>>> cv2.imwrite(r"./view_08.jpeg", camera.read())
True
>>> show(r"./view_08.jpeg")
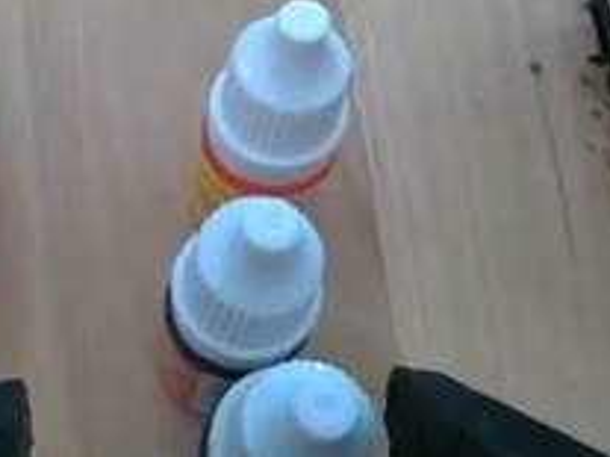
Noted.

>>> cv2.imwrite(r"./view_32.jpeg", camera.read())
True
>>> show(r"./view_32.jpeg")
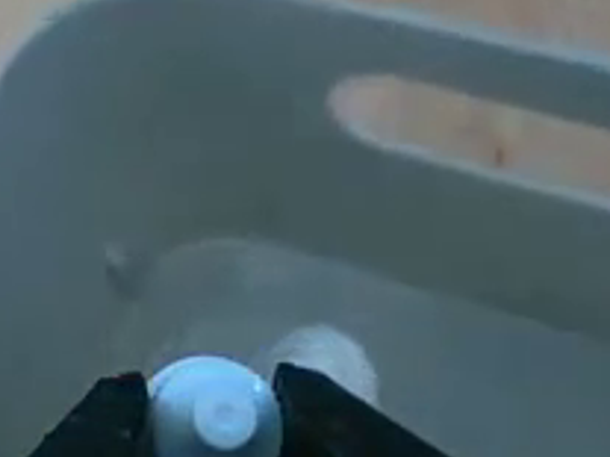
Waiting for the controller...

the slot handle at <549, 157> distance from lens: 20 cm
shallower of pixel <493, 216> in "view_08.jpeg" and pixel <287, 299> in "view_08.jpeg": Pixel <287, 299> in "view_08.jpeg"
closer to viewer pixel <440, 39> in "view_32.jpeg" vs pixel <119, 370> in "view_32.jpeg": Pixel <440, 39> in "view_32.jpeg"
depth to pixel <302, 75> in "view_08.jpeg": 11 cm
